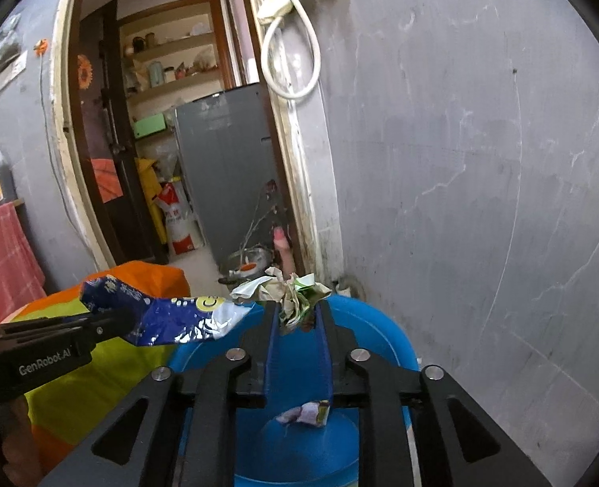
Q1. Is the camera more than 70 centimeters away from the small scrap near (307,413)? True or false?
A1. false

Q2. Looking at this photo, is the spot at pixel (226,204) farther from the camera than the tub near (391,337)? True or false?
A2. true

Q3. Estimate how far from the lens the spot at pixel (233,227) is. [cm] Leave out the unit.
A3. 110.0

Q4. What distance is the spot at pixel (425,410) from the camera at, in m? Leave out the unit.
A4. 0.053

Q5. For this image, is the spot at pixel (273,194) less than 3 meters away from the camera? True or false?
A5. true

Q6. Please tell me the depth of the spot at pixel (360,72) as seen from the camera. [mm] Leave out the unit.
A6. 479

